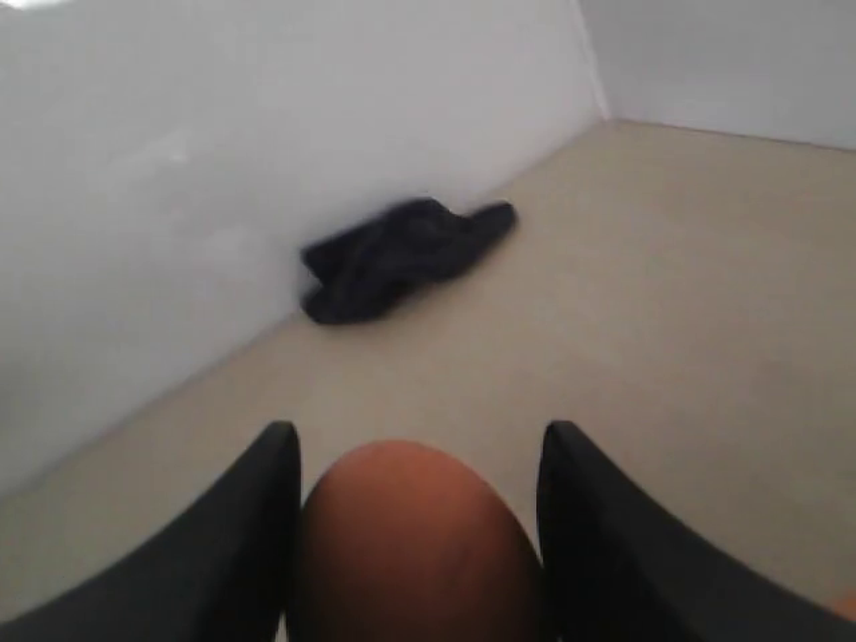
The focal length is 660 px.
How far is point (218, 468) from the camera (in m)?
0.490
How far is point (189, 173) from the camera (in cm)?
54.6
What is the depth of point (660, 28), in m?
0.569
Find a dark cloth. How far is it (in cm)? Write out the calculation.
Location: (401, 253)
Edges: (300, 302), (509, 203)
Apparent span = √((509 − 300)² + (302 − 203)²) = 231 px
True span ≈ 22.2 cm
Depth = focal length × true span / apparent span = 660 × 22.2 / 231 = 63.4 cm
